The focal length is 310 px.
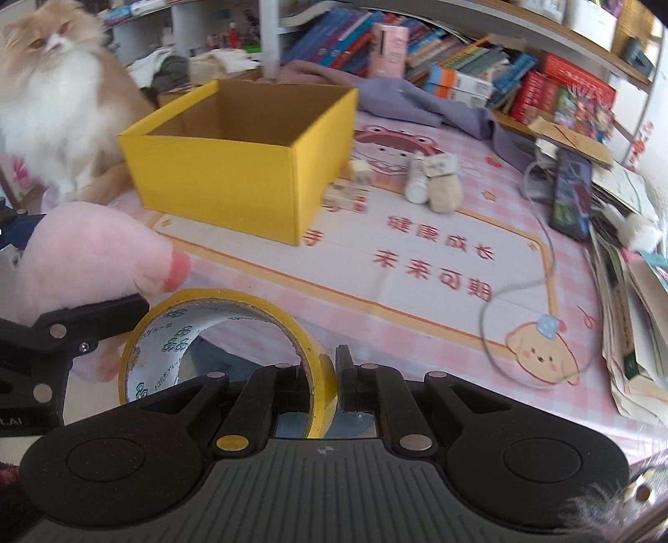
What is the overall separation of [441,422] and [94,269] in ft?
0.420

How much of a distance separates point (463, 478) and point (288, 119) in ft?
1.616

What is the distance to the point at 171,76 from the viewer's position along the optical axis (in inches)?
27.94

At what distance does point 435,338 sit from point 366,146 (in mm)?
364

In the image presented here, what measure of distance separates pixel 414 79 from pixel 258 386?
2.616 feet

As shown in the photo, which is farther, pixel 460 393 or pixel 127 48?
pixel 127 48

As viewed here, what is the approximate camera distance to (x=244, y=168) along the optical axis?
274mm

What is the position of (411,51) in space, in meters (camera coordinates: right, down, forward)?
(0.216, -0.554, 0.592)

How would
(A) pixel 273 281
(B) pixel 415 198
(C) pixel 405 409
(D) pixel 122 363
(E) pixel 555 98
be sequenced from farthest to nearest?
(E) pixel 555 98 > (B) pixel 415 198 > (A) pixel 273 281 > (D) pixel 122 363 > (C) pixel 405 409

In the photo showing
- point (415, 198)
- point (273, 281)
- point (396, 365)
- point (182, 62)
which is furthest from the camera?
point (182, 62)

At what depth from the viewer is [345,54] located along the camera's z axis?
0.661 meters

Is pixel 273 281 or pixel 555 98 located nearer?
pixel 273 281

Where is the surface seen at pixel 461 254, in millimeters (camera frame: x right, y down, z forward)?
(163, -27, 341)

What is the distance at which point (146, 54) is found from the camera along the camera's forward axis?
36.87 inches

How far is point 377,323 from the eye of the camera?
0.923 ft

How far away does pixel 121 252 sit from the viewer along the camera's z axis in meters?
0.106

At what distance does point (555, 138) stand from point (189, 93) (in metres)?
0.636

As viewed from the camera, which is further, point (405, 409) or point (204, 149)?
point (204, 149)

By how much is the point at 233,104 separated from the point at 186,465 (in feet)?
1.736

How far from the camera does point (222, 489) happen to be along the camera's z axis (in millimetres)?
42

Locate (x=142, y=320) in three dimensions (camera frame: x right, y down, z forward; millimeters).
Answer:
(-74, 18, 111)

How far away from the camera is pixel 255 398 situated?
76mm

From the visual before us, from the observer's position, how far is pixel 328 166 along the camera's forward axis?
36.5 centimetres
